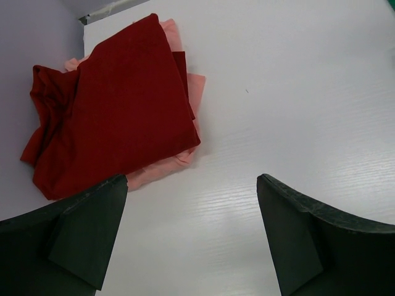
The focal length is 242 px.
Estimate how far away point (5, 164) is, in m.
0.301
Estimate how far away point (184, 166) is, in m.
0.350
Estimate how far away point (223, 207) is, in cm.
32.1
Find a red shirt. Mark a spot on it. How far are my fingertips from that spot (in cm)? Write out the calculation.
Where the fingertips would meet: at (189, 177), depth ≈ 14.9 cm
Red shirt: at (117, 111), depth ≈ 33.4 cm
Forward = object depth − fingertip depth = 33.4 − 14.9 = 18.5 cm
Right of the fingertips ≈ -10.7 cm
Down from the fingertips ≈ -7.2 cm
Straight-line distance = √(forward² + right² + down²) = √(18.5² + (-10.7)² + (-7.2)²) = 22.6 cm
